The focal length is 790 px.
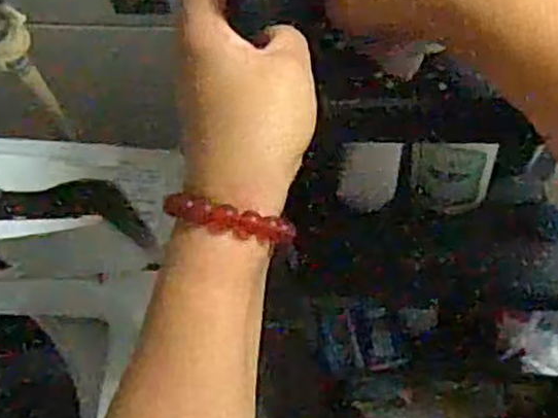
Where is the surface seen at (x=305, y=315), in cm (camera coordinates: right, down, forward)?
(4.1, 16.3, 123.0)

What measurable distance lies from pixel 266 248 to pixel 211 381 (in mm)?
59

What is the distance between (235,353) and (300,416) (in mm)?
931

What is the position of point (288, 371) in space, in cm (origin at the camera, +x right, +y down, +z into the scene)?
(1.6, 24.8, 123.5)

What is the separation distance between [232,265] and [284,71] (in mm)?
88

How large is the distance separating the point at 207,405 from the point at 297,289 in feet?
2.923

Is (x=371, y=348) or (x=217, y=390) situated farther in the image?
(x=371, y=348)

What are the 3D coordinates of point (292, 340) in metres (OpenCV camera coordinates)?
(0.022, 0.200, 1.230)

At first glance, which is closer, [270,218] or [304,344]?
[270,218]

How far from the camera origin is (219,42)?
33.5cm

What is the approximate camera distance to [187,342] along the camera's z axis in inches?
13.21

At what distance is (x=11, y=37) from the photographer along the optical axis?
2.093 feet

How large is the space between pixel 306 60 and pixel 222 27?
0.143 feet

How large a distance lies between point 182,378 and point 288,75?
136 millimetres

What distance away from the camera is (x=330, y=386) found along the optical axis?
48.86 inches

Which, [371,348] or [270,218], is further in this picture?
[371,348]

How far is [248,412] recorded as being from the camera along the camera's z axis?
0.356 m

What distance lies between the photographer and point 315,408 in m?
1.241

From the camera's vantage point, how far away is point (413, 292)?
4.011 feet

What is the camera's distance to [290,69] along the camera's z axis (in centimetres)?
34.9

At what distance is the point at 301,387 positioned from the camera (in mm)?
1237
